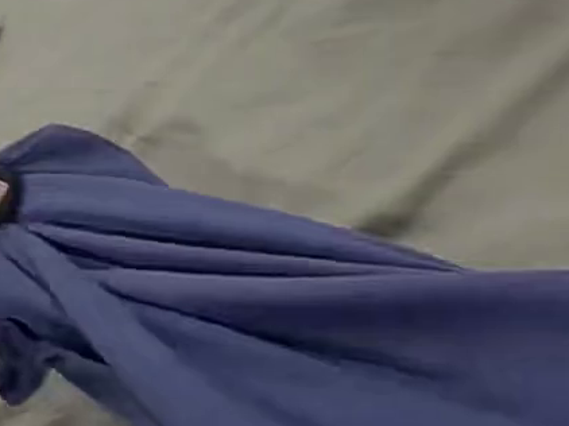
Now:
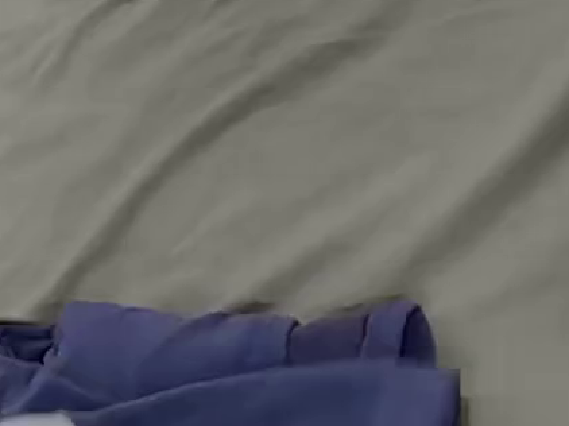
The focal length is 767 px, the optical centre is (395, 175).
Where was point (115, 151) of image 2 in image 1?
[511, 19]
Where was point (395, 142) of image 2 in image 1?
out of view
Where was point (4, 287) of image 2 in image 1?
[348, 161]
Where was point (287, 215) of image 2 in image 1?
out of view
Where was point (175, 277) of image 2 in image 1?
out of view
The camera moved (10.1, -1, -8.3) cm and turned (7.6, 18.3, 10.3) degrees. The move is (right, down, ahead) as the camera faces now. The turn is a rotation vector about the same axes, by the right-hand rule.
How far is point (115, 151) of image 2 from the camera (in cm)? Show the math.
Same point in image 1: (511, 19)
Lens distortion: too large to triangulate
Depth by eye ≈ 45.2 cm
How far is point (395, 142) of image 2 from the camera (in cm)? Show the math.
Same point in image 1: out of view, so can't triangulate
Depth by eye ≈ 37.2 cm
